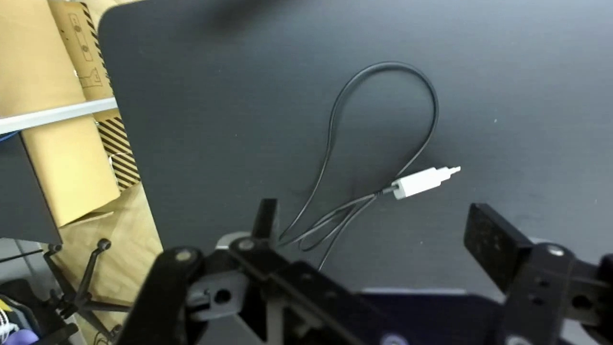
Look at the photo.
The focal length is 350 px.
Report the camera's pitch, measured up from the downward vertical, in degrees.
28°
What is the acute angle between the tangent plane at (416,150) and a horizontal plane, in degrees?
0°
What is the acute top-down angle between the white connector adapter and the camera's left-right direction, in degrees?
30°
